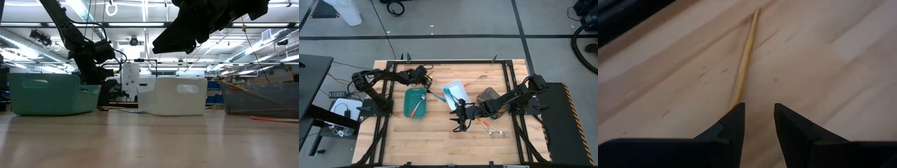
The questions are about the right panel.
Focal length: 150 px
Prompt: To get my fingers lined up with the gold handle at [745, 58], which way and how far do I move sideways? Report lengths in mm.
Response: 13 millimetres to the left

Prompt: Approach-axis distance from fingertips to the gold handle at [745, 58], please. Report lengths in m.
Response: 0.033 metres

